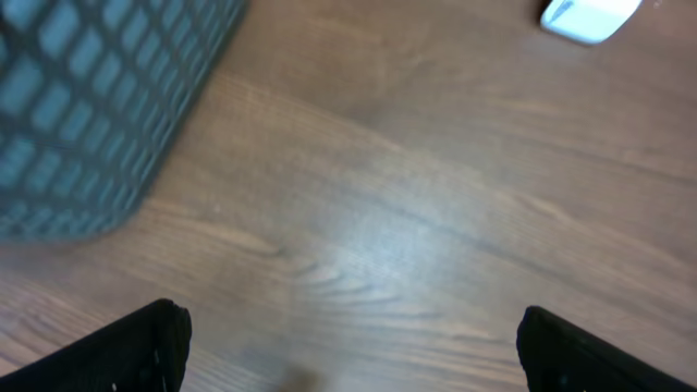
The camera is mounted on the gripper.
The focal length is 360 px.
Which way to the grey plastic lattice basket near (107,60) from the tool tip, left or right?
For the grey plastic lattice basket near (107,60), it's left.

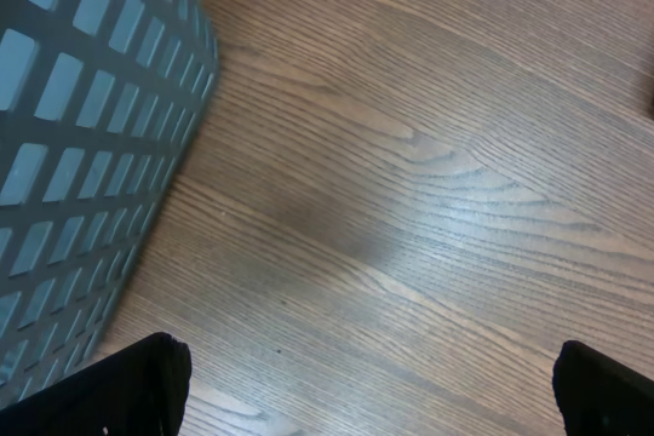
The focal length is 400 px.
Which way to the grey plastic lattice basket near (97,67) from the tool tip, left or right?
For the grey plastic lattice basket near (97,67), it's left.

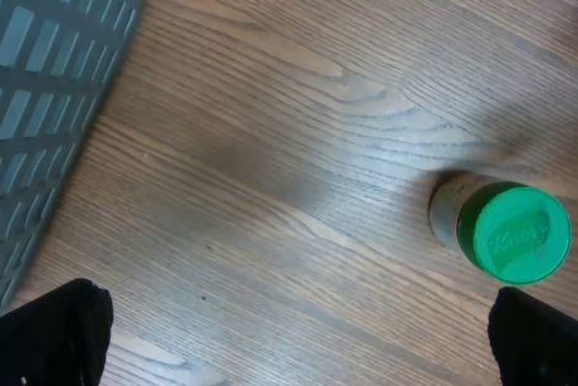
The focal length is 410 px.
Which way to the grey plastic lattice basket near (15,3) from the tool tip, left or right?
For the grey plastic lattice basket near (15,3), it's left.

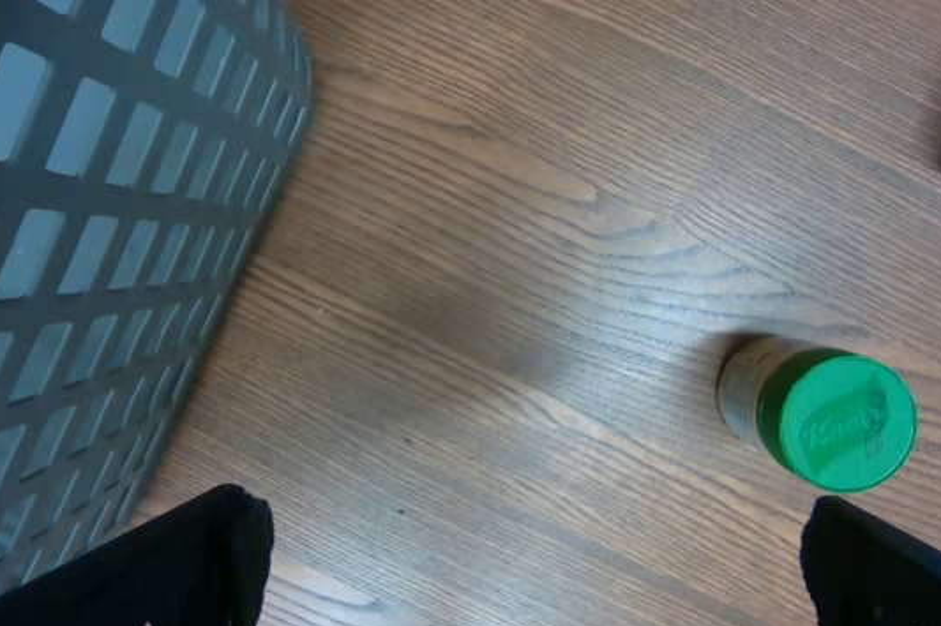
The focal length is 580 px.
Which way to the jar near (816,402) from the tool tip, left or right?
For the jar near (816,402), it's right.

